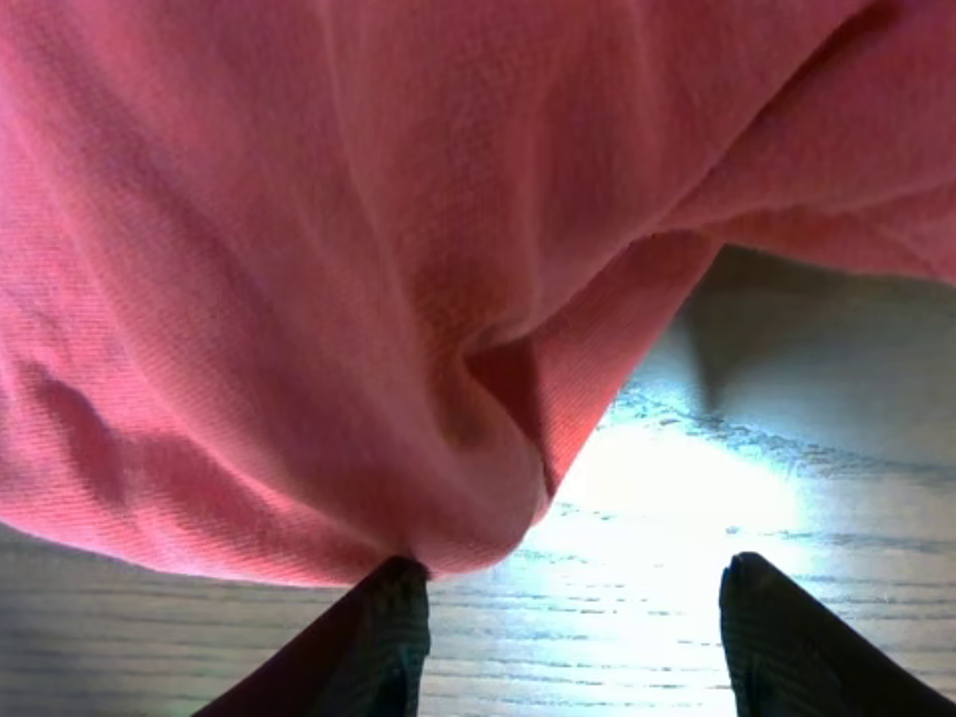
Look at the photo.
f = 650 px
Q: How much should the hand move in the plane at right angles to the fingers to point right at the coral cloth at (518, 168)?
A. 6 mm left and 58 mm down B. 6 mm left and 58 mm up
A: B
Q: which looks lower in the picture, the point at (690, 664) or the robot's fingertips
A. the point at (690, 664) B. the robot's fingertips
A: A
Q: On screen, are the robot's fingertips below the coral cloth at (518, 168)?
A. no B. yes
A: B
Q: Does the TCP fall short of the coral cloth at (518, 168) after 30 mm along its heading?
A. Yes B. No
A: B
